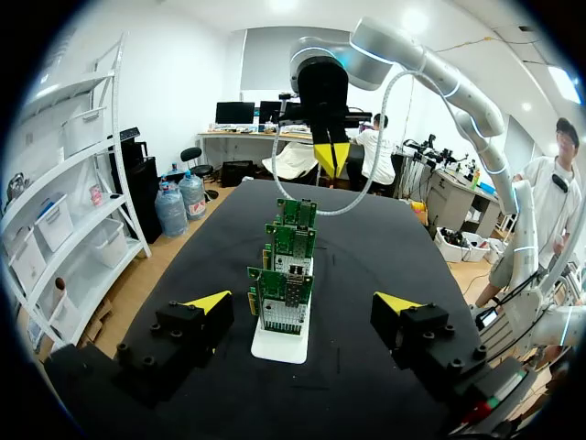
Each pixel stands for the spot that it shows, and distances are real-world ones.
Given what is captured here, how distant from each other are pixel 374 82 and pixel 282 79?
9.473ft

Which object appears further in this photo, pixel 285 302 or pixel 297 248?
pixel 297 248

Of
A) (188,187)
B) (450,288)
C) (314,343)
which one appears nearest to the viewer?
(314,343)

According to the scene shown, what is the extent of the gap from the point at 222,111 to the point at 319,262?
2951 millimetres

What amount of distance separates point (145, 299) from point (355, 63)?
1.56 m

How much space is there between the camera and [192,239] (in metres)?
0.41

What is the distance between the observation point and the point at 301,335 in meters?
0.26

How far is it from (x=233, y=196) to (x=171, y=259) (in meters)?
1.10

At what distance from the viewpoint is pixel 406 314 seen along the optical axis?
0.221 ft

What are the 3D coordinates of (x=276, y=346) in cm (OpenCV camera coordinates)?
(-3.7, 17.7, 23.8)

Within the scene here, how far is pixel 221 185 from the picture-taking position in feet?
8.30

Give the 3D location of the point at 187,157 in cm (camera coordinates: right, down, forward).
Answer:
(-130.2, -76.2, 182.2)

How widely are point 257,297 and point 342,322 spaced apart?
0.17 meters

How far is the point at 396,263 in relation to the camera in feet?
1.38

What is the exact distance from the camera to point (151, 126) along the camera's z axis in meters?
1.33

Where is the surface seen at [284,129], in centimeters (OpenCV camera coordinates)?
(-23.4, -127.2, 237.5)

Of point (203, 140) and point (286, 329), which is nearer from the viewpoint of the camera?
point (286, 329)

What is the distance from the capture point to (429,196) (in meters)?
1.85

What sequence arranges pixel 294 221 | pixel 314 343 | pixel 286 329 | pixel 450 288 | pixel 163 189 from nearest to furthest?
1. pixel 286 329
2. pixel 314 343
3. pixel 294 221
4. pixel 450 288
5. pixel 163 189

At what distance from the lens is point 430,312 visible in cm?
6.5

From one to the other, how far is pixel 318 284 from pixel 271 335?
138mm

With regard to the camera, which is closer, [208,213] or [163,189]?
[163,189]

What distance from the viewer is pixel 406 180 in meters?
2.42
